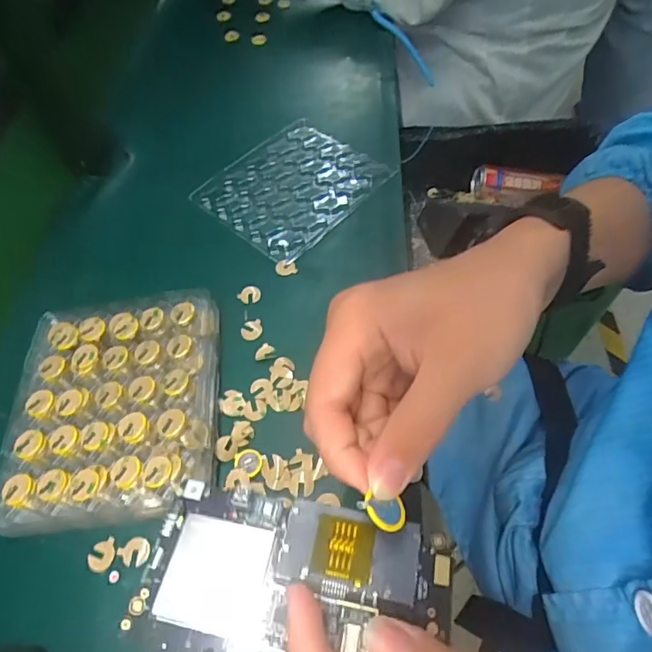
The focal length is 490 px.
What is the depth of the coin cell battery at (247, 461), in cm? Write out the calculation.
Opposite edges: (235, 454), (261, 471)
Physical size ≈ 2.2 cm
Apparent size = sqrt((261 - 235)^2 + (471 - 454)^2) = 31 px
Distance from the camera = focal length * physical size / apparent size = 490 * 2.2 / 31 = 34.8 cm
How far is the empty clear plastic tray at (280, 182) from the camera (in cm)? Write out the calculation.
Opposite edges: (190, 199), (395, 171)
Physical size ≈ 21.6 cm
Apparent size = sqrt((395 - 190)^2 + (199 - 171)^2) = 207 px
Distance from the camera = focal length * physical size / apparent size = 490 * 21.6 / 207 = 51.1 cm
